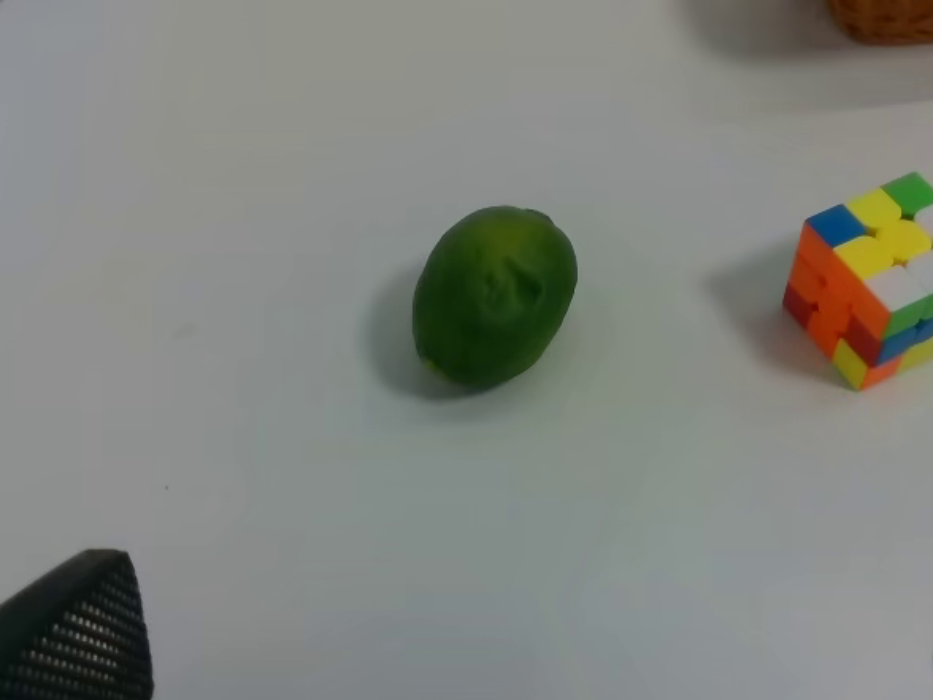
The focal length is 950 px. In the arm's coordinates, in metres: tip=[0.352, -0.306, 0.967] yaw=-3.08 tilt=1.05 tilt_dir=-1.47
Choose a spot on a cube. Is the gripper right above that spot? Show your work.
Cube: at (889, 281)
Going straight down, the gripper lands: below the picture
Error right in the picture ~ 0.111 m
Error up in the picture ~ 0.165 m
Picture right, in the arm's axes = (cos(yaw), sin(yaw)) = (cos(-3.08), sin(-3.08)) = (-0.998, -0.062)
Picture up, in the arm's axes = (-sin(yaw), cos(yaw)) = (0.062, -0.998)
Move = error right * picture right + error up * picture up = 0.111 * (-0.998, -0.062) + 0.165 * (0.062, -0.998) = (-0.101, -0.172) m
New position = tip + move = (0.352, -0.306) + (-0.101, -0.172) = (0.251, -0.478) m
Length of the move = sqrt((-0.101)**2 + (-0.172)**2) = 0.199 m
Lined up (within 0.02 m)? 0.199 >= 0.02, so no
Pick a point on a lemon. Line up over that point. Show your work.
Lemon: at (494, 296)
Going straight down, the gripper lands: below the picture
Error right in the picture ~ -0.016 m
Error up in the picture ~ 0.170 m
Picture right, in the arm's axes = (cos(yaw), sin(yaw)) = (cos(-3.08), sin(-3.08)) = (-0.998, -0.062)
Picture up, in the arm's axes = (-sin(yaw), cos(yaw)) = (0.062, -0.998)
Move = error right * picture right + error up * picture up = -0.016 * (-0.998, -0.062) + 0.170 * (0.062, -0.998) = (0.027, -0.169) m
New position = tip + move = (0.352, -0.306) + (0.027, -0.169) = (0.379, -0.475) m
Length of the move = sqrt(0.027**2 + (-0.169)**2) = 0.171 m
Lined up before the move (within 0.02 m)? 0.171 >= 0.02, so no
